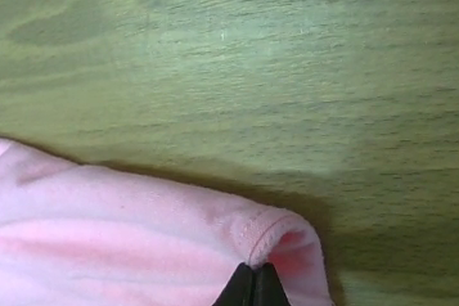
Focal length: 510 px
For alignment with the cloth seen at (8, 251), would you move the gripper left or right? left
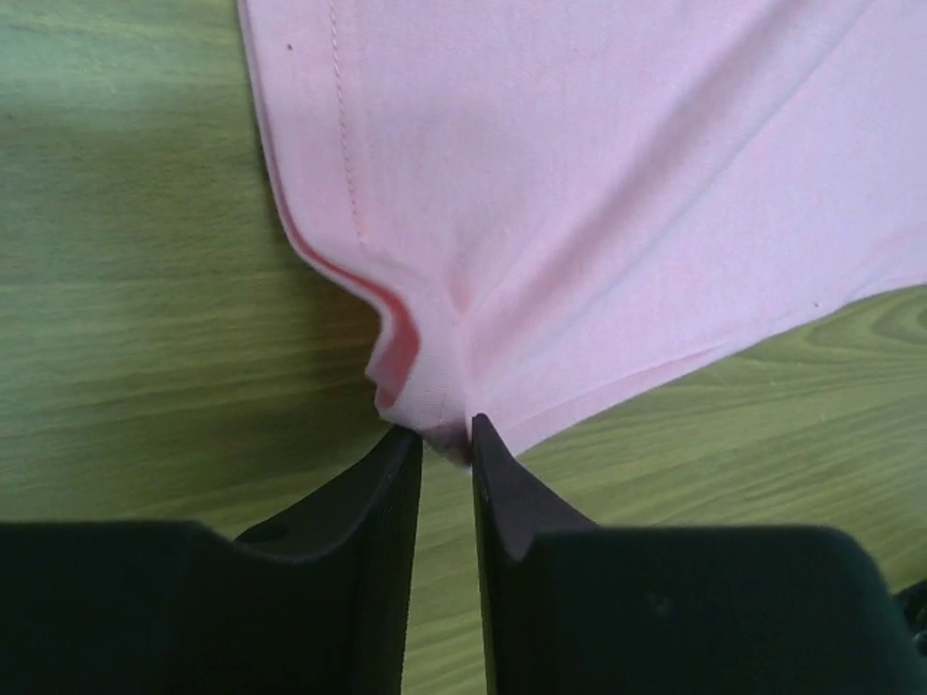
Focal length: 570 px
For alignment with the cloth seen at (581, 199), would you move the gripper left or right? right
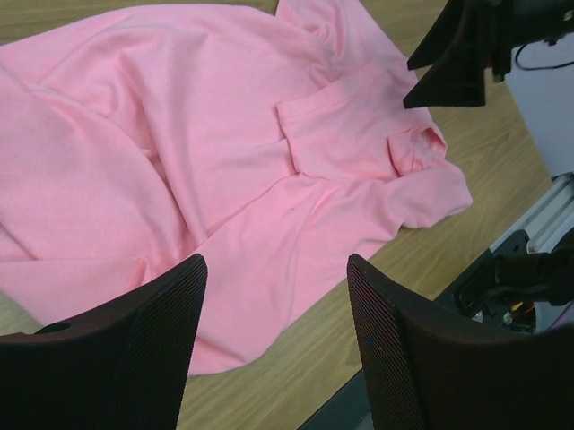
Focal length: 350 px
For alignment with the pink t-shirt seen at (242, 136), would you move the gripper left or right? left
